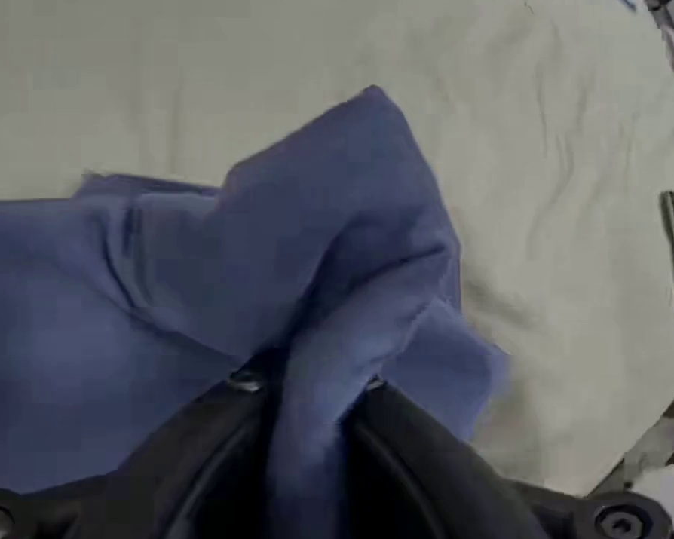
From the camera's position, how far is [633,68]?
0.485m

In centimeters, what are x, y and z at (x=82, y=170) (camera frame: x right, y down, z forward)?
(-10.1, -3.5, 14.7)

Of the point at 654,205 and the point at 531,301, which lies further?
the point at 654,205

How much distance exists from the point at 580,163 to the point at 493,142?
0.392 feet

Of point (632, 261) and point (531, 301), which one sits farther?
point (632, 261)

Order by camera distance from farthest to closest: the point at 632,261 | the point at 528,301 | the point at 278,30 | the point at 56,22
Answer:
1. the point at 632,261
2. the point at 528,301
3. the point at 278,30
4. the point at 56,22

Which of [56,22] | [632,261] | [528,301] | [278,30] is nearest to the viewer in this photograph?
[56,22]

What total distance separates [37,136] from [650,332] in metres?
0.500

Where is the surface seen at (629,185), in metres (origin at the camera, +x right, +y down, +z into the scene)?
(0.308, -0.068, 0.380)

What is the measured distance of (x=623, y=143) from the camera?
1.285ft

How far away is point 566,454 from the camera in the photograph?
270 mm

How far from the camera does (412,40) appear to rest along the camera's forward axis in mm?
250

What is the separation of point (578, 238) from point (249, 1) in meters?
0.292

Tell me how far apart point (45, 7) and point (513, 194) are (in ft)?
0.977

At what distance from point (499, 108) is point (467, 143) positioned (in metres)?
0.056

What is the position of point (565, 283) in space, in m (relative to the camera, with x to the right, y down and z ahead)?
(0.166, 0.017, 0.291)

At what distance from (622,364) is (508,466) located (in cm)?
16.4

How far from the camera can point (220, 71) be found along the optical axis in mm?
181

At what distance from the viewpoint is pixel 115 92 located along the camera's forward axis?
0.512 feet

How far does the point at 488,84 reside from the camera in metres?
0.283

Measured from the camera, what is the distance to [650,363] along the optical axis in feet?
1.157

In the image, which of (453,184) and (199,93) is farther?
(453,184)

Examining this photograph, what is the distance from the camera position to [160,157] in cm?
16.4
